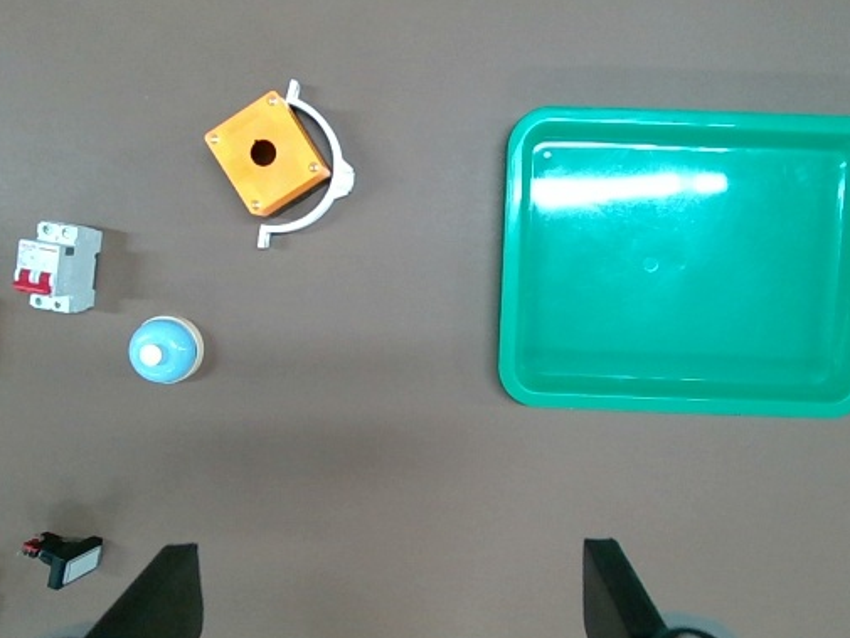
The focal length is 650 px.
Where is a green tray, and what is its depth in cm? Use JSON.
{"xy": [694, 255], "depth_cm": 59.0}
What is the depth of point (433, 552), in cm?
62.7
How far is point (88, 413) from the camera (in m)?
0.62
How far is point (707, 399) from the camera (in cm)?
57.9
